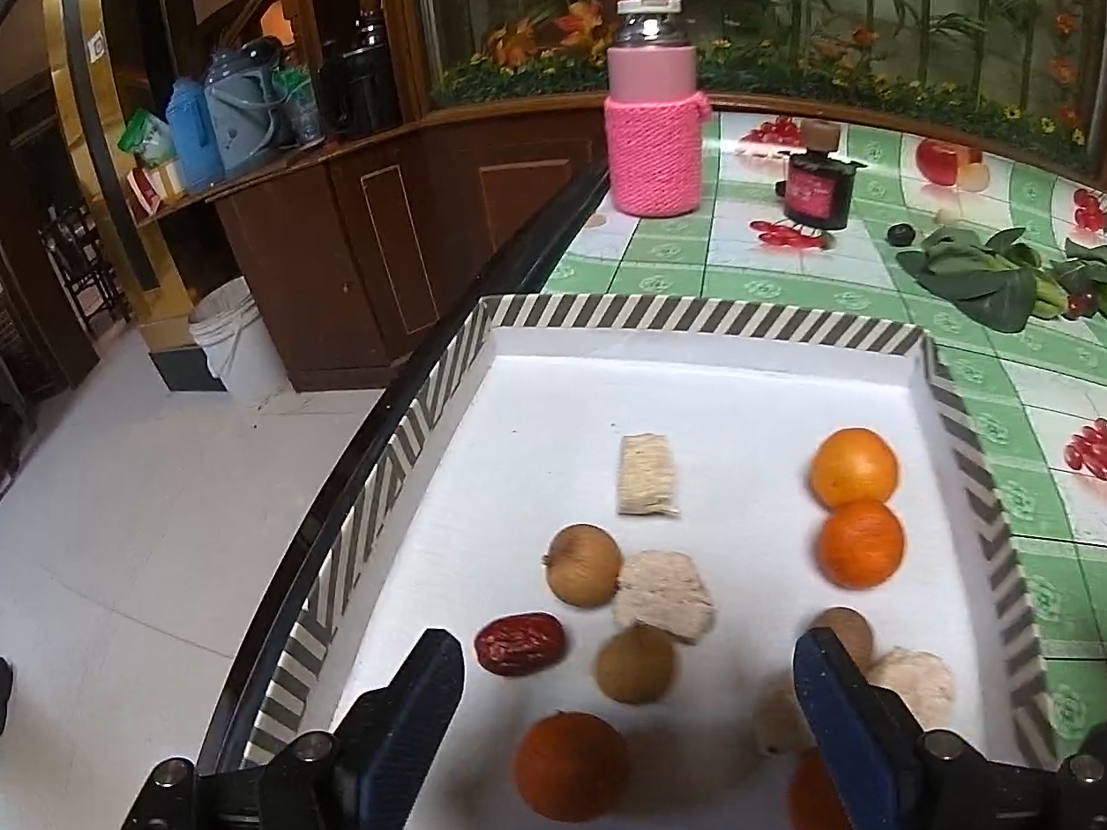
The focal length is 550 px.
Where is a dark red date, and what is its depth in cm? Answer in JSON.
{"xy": [519, 644], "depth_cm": 16.0}
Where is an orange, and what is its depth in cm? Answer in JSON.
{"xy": [862, 536], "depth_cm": 16.6}
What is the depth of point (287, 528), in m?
1.178
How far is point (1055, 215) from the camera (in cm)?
41.0
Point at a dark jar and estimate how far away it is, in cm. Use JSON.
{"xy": [818, 182], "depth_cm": 36.3}
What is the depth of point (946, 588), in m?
0.178
